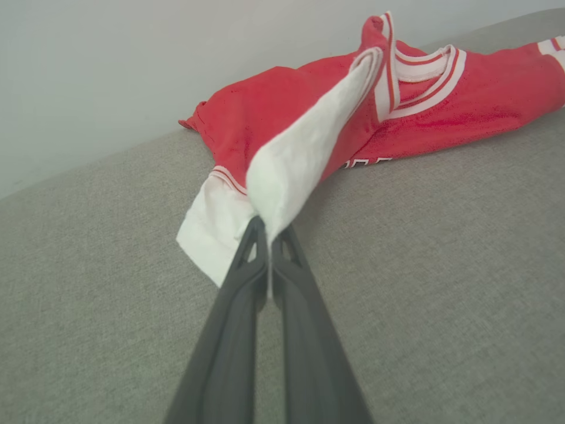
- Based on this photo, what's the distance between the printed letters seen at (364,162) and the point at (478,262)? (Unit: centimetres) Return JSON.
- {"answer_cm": 11.6}
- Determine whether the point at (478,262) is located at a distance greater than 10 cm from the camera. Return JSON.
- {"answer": true}
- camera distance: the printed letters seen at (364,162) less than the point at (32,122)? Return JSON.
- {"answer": true}
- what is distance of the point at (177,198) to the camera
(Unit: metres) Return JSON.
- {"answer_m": 0.259}
